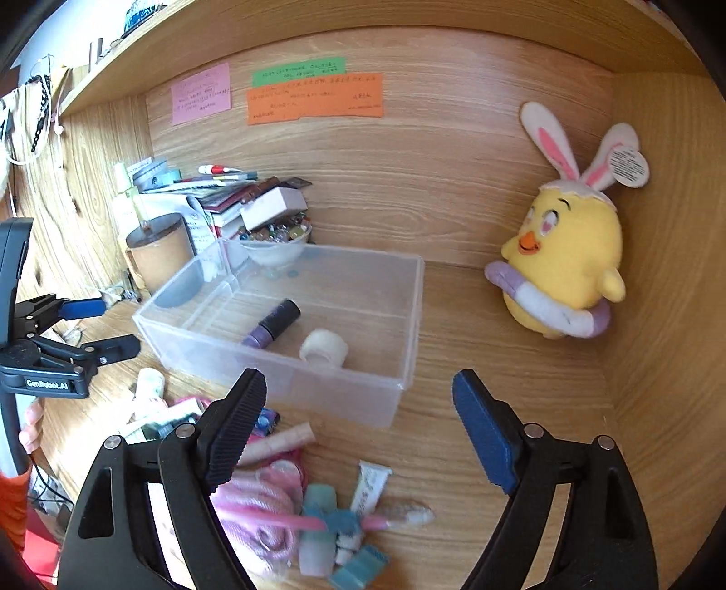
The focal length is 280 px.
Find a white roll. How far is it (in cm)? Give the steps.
Pixel: (323, 347)
Edge pixels: (304, 340), (345, 358)
Apparent size = sqrt((345 - 304)^2 + (358 - 340)^2) = 45 px
Real size ≈ 3.9 cm
Depth = focal length * real size / apparent size = 280 * 3.9 / 45 = 24.3 cm
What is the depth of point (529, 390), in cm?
22.9
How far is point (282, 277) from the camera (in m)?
0.352
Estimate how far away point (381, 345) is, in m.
0.288
